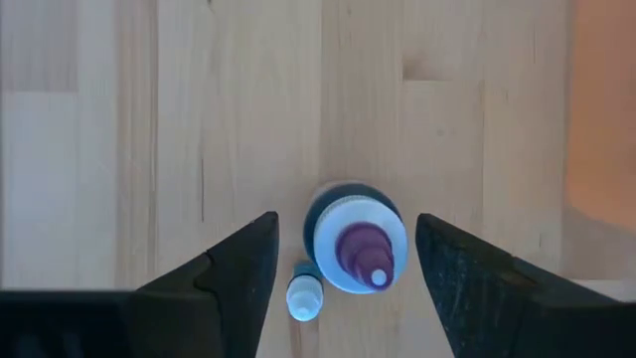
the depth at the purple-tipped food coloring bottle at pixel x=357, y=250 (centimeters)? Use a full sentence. The purple-tipped food coloring bottle at pixel x=357, y=250 lies at roughly 8.7cm from the camera.
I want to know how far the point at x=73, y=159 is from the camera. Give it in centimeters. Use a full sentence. The point at x=73, y=159 is at a depth of 18.3cm.
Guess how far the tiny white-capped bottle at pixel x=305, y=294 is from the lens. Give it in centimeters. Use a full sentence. The camera is separated from the tiny white-capped bottle at pixel x=305, y=294 by 15.0cm.
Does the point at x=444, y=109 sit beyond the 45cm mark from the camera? no
